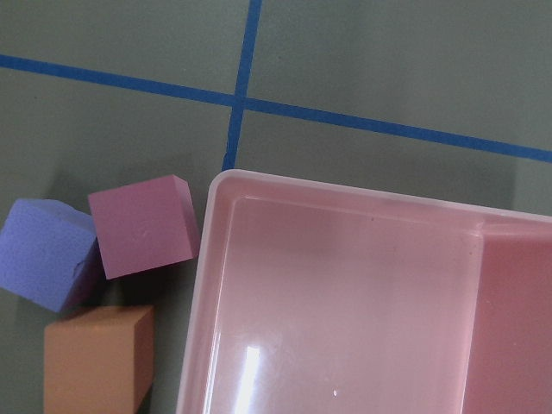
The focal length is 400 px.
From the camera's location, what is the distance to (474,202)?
35.5 centimetres

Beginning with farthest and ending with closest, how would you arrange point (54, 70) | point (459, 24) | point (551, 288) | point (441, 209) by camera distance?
point (459, 24)
point (54, 70)
point (551, 288)
point (441, 209)

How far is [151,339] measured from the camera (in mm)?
321

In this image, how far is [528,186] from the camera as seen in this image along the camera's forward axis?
35.9 centimetres

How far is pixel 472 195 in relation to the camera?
0.355 m

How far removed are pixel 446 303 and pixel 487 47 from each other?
23.2 cm

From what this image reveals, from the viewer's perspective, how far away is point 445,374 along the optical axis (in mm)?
347

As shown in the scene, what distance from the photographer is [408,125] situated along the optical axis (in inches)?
13.82

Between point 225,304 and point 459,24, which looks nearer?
point 225,304

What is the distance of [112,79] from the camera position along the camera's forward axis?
0.331 metres

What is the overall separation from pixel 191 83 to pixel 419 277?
0.844ft

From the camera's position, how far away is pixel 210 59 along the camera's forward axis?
338mm

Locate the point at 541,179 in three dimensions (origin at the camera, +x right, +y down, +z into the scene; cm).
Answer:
(24.1, -2.3, 36.1)

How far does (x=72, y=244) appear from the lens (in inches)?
10.69

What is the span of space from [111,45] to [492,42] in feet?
1.096

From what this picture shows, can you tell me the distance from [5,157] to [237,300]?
223mm

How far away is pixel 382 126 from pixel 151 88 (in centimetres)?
20.0

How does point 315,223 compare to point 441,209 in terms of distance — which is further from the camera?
point 315,223

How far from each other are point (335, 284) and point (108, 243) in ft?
0.603

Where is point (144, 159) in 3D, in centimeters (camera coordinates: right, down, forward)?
(-11.0, -3.8, 33.2)

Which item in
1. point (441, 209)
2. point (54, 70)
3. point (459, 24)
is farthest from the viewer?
point (459, 24)

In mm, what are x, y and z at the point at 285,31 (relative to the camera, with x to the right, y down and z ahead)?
(8, -150, 343)

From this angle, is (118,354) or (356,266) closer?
(118,354)
